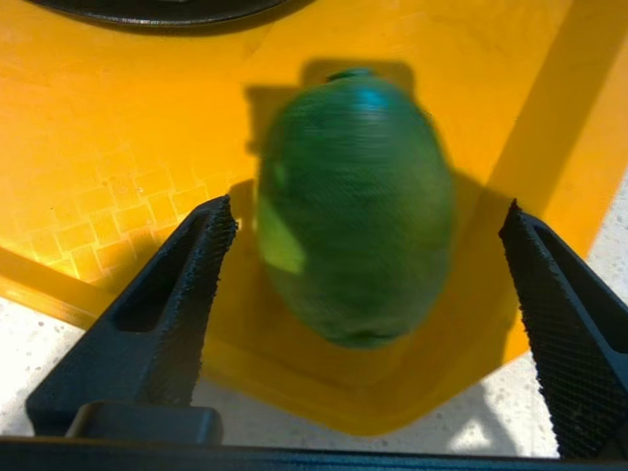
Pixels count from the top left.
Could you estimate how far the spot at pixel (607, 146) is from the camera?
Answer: 14.8 centimeters
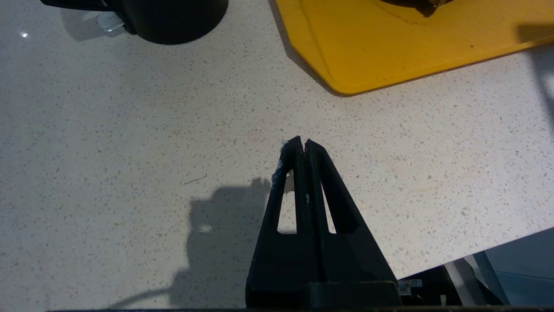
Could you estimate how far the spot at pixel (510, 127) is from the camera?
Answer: 31.8 centimeters
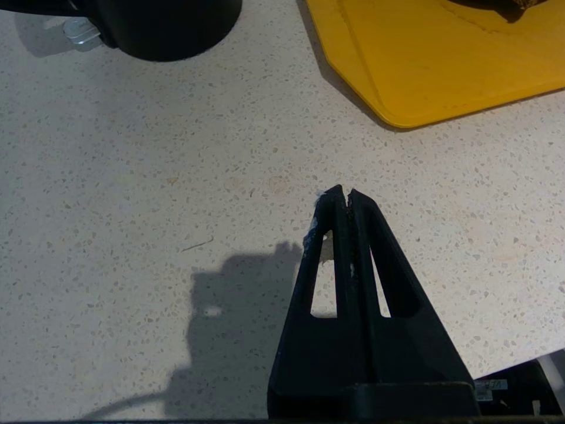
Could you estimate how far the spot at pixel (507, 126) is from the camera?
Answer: 31.8 centimeters
